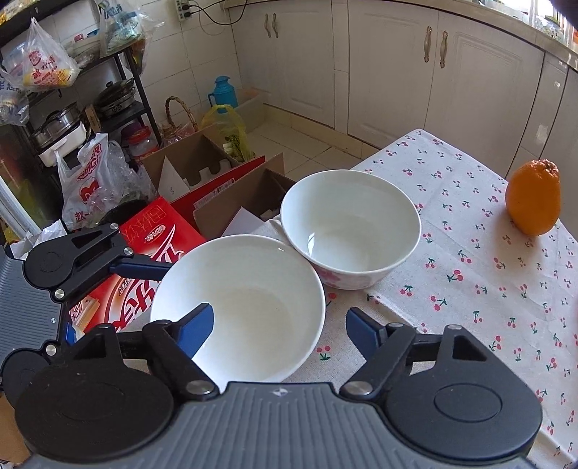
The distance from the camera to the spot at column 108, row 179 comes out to eight hundred fifty millimetres.
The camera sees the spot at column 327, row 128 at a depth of one thousand two hundred ninety millimetres.
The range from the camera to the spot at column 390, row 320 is one hundred ninety-eight millimetres.
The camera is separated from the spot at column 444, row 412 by forty-three millimetres.
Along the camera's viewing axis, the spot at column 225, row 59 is one thousand three hundred fifty-eight millimetres out.
